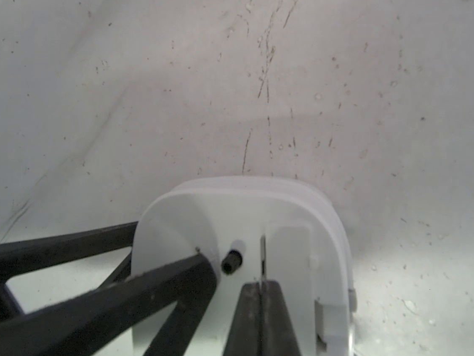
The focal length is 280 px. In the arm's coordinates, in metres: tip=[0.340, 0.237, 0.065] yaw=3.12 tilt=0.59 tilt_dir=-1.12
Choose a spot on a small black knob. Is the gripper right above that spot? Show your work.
Small black knob: pixel (231, 261)
Spot straight below the gripper: (288, 251)
Error right in the picture: about -0.012 m
Error up in the picture: about 0.009 m (measured in the arm's xy plane; from this camera angle, the point appears below the landing spot)
Picture right, in the arm's axes = (cos(yaw), sin(yaw)) = (cos(3.12), sin(3.12)) = (-1.000, 0.022)
Picture up, in the arm's axes = (-sin(yaw), cos(yaw)) = (-0.022, -1.000)
Move = error right * picture right + error up * picture up = -0.012 * (-1.000, 0.022) + 0.009 * (-0.022, -1.000) = (0.012, -0.009) m
New position = tip + move = (0.340, 0.237) + (0.012, -0.009) = (0.352, 0.228) m
Distance to move = sqrt(0.012^2 + (-0.009)^2) = 0.015 m
Lined up (within 0.02 m)? 0.015 < 0.02, so yes
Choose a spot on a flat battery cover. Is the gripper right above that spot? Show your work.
Flat battery cover: pixel (290, 253)
Spot straight below the gripper: (288, 251)
Error right in the picture: about 0.009 m
Error up in the picture: about 0.011 m
Picture right, in the arm's axes = (cos(yaw), sin(yaw)) = (cos(3.12), sin(3.12)) = (-1.000, 0.022)
Picture up, in the arm's axes = (-sin(yaw), cos(yaw)) = (-0.022, -1.000)
Move = error right * picture right + error up * picture up = 0.009 * (-1.000, 0.022) + 0.011 * (-0.022, -1.000) = (-0.009, -0.011) m
New position = tip + move = (0.340, 0.237) + (-0.009, -0.011) = (0.331, 0.226) m
Distance to move = sqrt((-0.009)^2 + (-0.011)^2) = 0.014 m
Lined up (within 0.02 m)? 0.014 < 0.02, so yes
